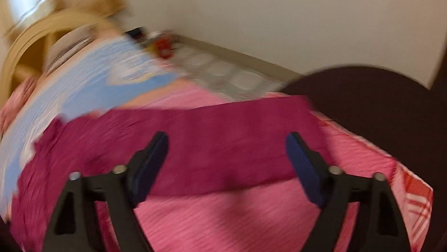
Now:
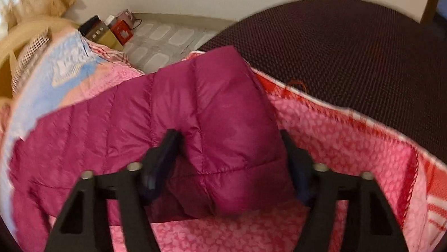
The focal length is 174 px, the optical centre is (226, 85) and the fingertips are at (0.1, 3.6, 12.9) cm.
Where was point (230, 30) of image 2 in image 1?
[302, 81]
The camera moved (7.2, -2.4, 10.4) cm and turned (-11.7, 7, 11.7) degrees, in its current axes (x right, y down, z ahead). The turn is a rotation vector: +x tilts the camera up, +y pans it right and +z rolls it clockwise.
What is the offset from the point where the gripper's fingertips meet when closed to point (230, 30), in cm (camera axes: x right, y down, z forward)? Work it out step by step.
Same point in image 1: (302, 81)
Lens distortion: too large to triangulate
Depth ≈ 18.7 cm
Right of the camera ≈ 0.5 cm
Down from the camera ≈ -6.2 cm
From the fingertips = (right, down, depth) - fingertips = (0.5, -6.2, 18.7) - (0.1, 3.6, 12.9) = (0.4, -9.8, 5.8) cm
Between the fingers? no
